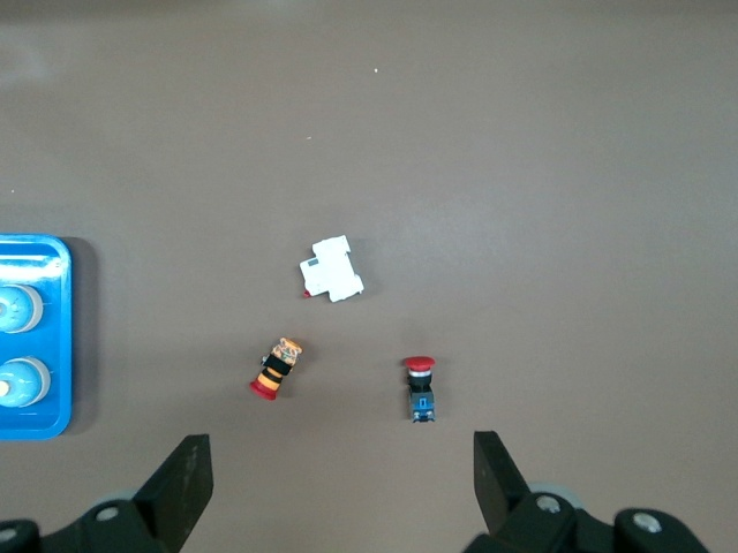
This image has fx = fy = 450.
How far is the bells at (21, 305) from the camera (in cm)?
58.0
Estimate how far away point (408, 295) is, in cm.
59.5
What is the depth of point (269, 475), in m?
0.595
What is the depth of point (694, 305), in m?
0.593
